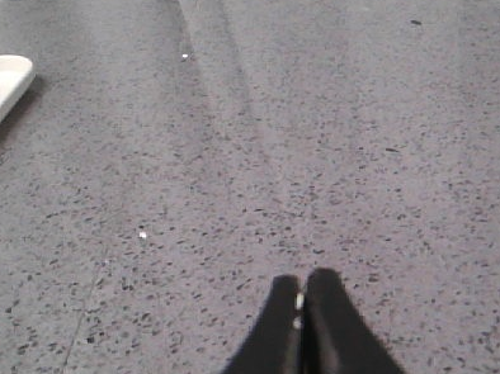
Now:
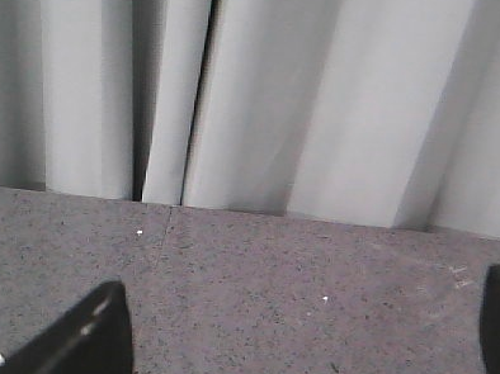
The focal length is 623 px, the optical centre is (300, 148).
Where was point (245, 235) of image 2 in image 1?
out of view
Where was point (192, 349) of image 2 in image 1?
[245, 43]
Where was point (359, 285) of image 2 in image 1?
out of view
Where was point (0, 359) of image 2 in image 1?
[26, 65]
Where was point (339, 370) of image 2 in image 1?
[423, 25]
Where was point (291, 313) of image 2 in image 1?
[354, 7]
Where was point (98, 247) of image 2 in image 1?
[129, 11]
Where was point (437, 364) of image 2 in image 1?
out of view
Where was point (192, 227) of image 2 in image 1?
out of view
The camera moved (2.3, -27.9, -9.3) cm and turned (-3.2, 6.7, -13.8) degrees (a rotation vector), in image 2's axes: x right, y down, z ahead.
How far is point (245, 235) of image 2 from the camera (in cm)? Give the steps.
In image 1: out of view, so can't triangulate
Depth ≈ 64.7 cm
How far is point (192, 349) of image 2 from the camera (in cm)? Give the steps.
In image 1: (245, 43)
Lens distortion: small
Without the rotation = (245, 43) rotated by (3.2, -6.7, 13.8) degrees = (202, -14)
Parallax in y = -14 - 349 = -363 px
Pixels from centre = -14 - 148 = -162 px
Depth = (focal length × move down - pixels from centre × move ahead) / parallax = (623 × (-27.9) - (-162) × (-9.3)) / (-363) = (-17381.7 - 1506.6) / (-363) = -18888.3 / (-363) = 52.0 cm
